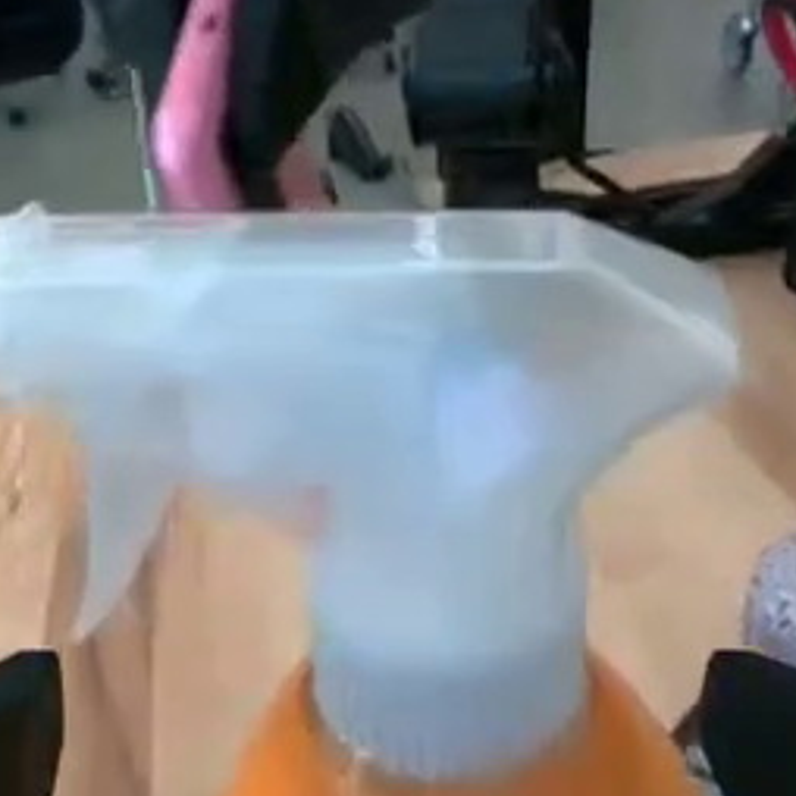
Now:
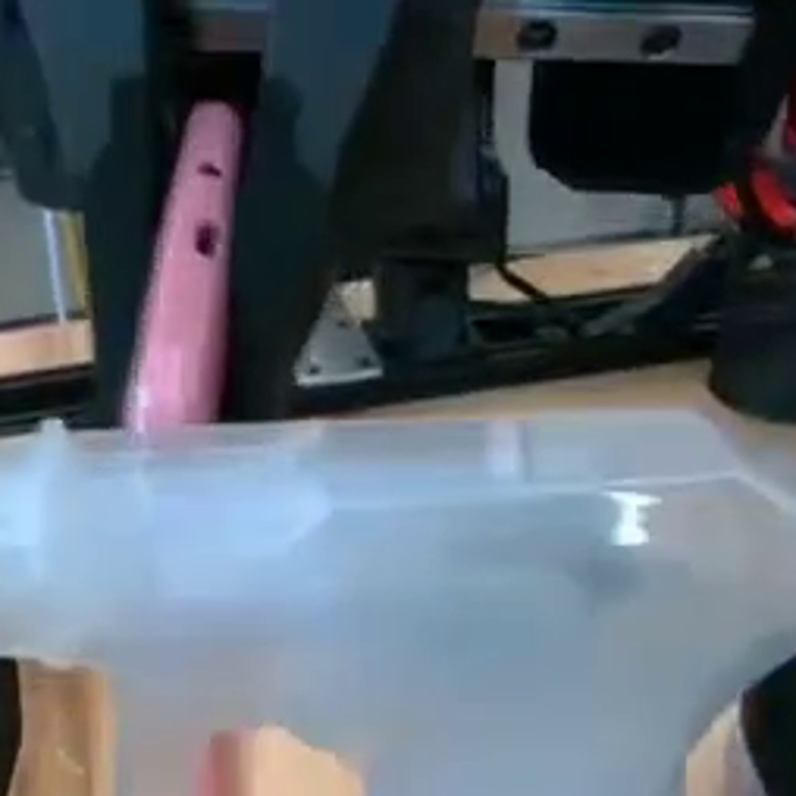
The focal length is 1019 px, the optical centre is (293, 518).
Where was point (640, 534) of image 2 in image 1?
moved
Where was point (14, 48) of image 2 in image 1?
moved
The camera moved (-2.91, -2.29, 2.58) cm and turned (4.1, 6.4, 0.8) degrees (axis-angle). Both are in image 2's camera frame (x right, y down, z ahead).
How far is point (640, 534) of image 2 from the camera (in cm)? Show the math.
Same point in image 1: it moved, so can't triangulate
Depth by eye ≈ 8.5 cm
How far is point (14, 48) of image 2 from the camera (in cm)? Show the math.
Same point in image 1: it moved, so can't triangulate
Depth by eye ≈ 15.6 cm
